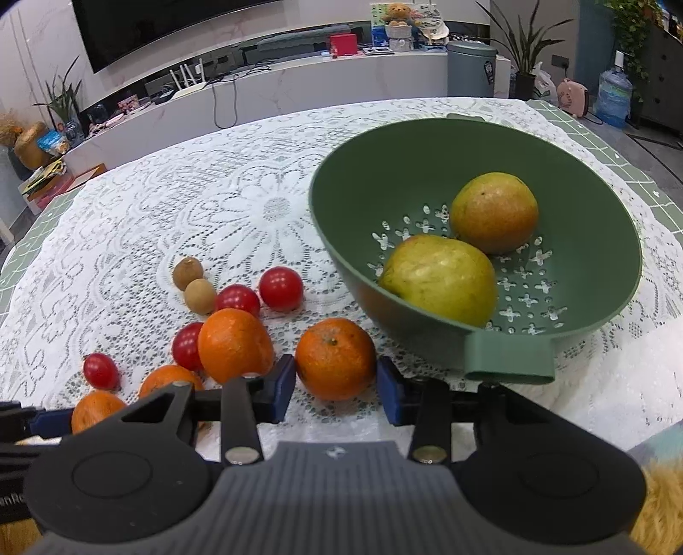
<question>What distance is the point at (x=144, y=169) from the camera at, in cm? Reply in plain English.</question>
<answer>From the lens, the point at (x=144, y=169) is about 45.5 centimeters away.</answer>
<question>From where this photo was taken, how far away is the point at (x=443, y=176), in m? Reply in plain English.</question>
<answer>Along the camera's viewing axis, the point at (x=443, y=176) is 0.243 meters out.</answer>
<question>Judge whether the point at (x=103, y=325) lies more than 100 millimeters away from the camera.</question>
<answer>yes</answer>
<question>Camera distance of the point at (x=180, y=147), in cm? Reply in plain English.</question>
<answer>Relative to the camera, the point at (x=180, y=147) sits at a depth of 48.2 centimeters.</answer>
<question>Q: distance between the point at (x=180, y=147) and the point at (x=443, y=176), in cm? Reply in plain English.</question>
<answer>A string stretched from the point at (x=180, y=147) to the point at (x=443, y=176) would measure 46.5 centimeters.</answer>
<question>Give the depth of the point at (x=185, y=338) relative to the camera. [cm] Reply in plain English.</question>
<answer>In this image, the depth of the point at (x=185, y=338) is roughly 18.4 centimeters.</answer>
